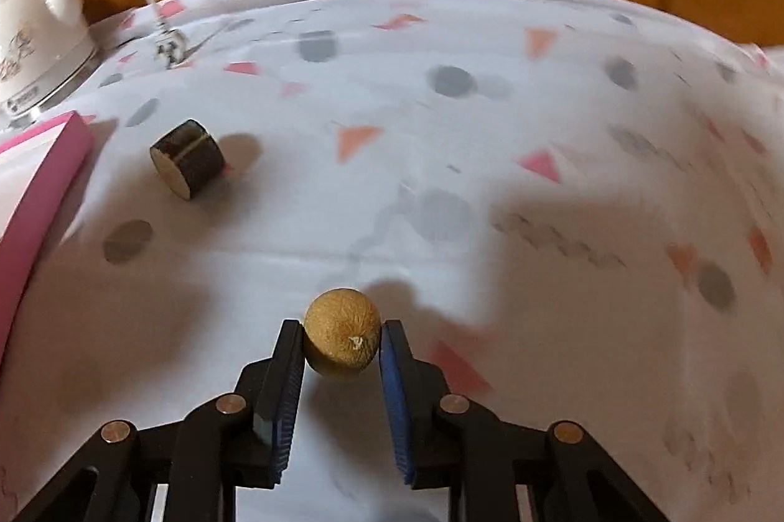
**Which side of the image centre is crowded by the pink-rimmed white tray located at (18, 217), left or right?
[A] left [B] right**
A

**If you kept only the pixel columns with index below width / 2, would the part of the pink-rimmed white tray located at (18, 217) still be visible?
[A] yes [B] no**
A

